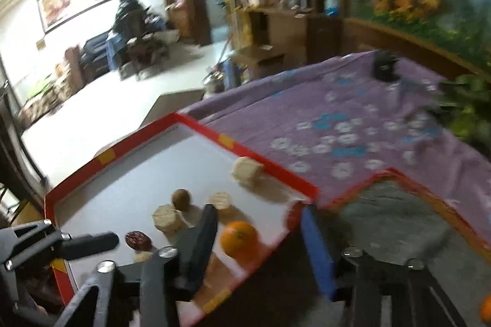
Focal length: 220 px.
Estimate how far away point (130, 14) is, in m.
2.034
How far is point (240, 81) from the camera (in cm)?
176.2
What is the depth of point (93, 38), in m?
2.938
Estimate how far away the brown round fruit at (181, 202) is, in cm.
22.0
